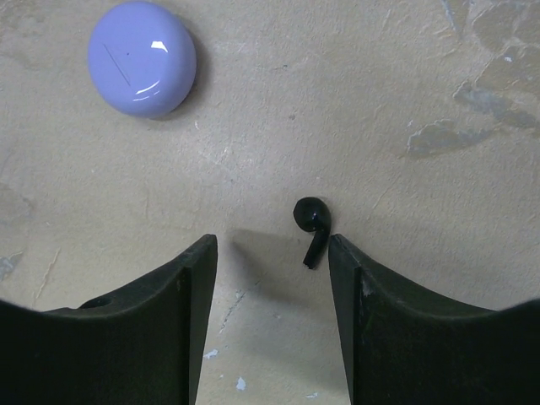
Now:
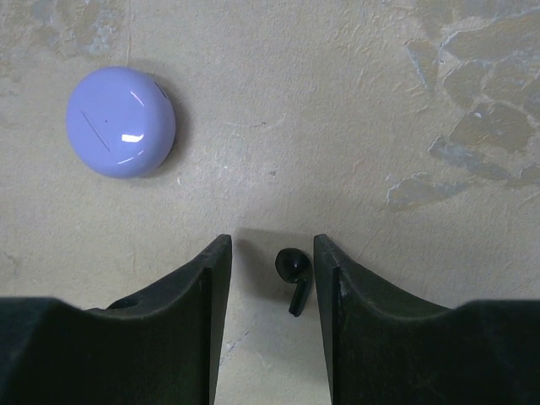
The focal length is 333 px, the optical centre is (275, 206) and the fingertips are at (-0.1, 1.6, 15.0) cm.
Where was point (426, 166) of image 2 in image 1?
[450, 112]
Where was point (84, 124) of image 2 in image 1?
[106, 59]
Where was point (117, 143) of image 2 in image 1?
[137, 79]
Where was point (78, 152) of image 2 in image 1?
[97, 87]
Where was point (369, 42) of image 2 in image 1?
out of view
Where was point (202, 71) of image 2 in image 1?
[226, 12]
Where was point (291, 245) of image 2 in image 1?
[308, 193]
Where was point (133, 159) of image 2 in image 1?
[150, 98]
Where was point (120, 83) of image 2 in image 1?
[143, 16]
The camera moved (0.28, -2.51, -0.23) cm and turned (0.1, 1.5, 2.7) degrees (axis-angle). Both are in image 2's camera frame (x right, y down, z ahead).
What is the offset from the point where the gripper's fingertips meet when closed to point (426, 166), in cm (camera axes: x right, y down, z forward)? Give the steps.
Match in image 1: (450, 112)
Lens distortion: small
With the camera's turn undone = (450, 112) rotated by (-0.1, -1.5, -2.7) degrees = (434, 106)
Parallax in y = 106 - 166 = -60 px
Pixels from centre = 106 - 206 = -100 px
Depth = (focal length × move down - pixels from centre × move ahead) / parallax = (333 × (-2.51) - (-100) × (-0.23)) / (-60) = (-835.83 - 23) / (-60) = -858.83 / (-60) = 14.3 cm
Right of the camera = (x - centre x) × depth / focal length = (426 - 275) × 14.3 / 333 = 6.5 cm
Down from the camera = (y - centre y) × depth / focal length = (166 - 206) × 14.3 / 333 = -1.7 cm
Offset = (right, down, depth) - fingertips = (6.5, -1.7, 14.3) - (-0.1, 1.6, 15.0) = (6.6, -3.3, -0.7) cm
Between the fingers? no
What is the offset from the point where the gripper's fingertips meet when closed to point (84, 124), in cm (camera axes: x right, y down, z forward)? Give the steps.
Match in image 1: (106, 59)
Lens distortion: small
With the camera's turn undone = (106, 59) rotated by (-0.1, -1.5, -2.7) degrees = (88, 66)
Parallax in y = 66 - 124 = -58 px
Pixels from centre = 66 - 206 = -140 px
Depth = (focal length × move down - pixels from centre × move ahead) / parallax = (333 × (-2.51) - (-140) × (-0.23)) / (-58) = (-835.83 - 32.2) / (-58) = -868.03 / (-58) = 15.0 cm
Right of the camera = (x - centre x) × depth / focal length = (84 - 275) × 15.0 / 333 = -8.6 cm
Down from the camera = (y - centre y) × depth / focal length = (124 - 206) × 15.0 / 333 = -3.7 cm
Offset = (right, down, depth) - fingertips = (-8.6, -3.7, 15.0) - (-0.1, 1.6, 15.0) = (-8.5, -5.3, 0.0) cm
Between the fingers? no
